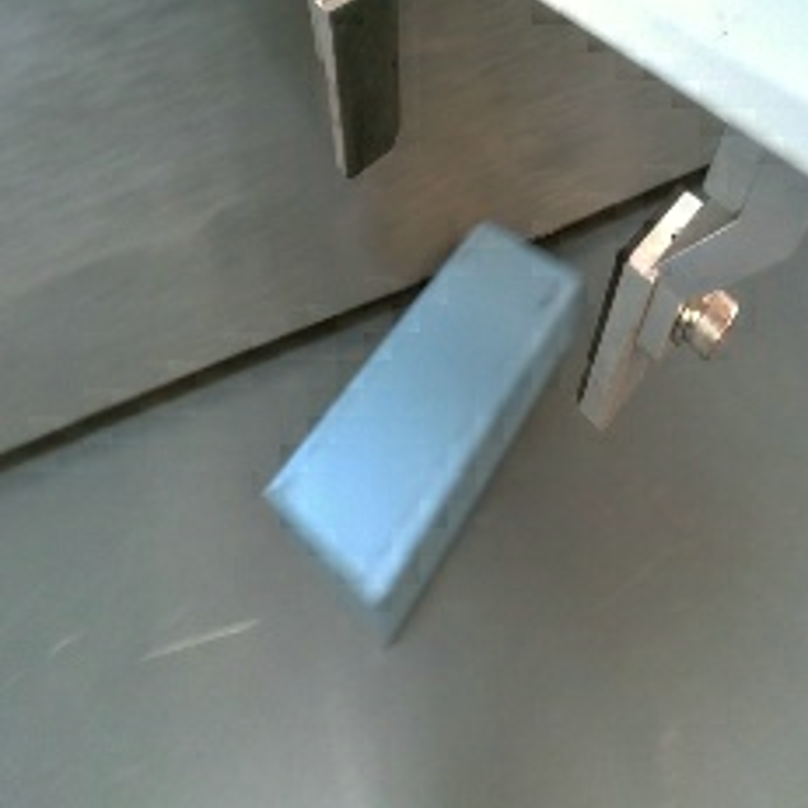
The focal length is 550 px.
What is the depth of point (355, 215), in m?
0.196
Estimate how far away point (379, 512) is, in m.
0.140
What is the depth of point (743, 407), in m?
0.183
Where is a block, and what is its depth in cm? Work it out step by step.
Pixel: (393, 470)
Edges: (356, 378), (493, 462)
Apparent size = √((493 − 356)² + (462 − 378)²) = 161 px
True size ≈ 4.4 cm
Depth = focal length × true size ÷ apparent size = 550 × 4.4 ÷ 161 = 15.0 cm
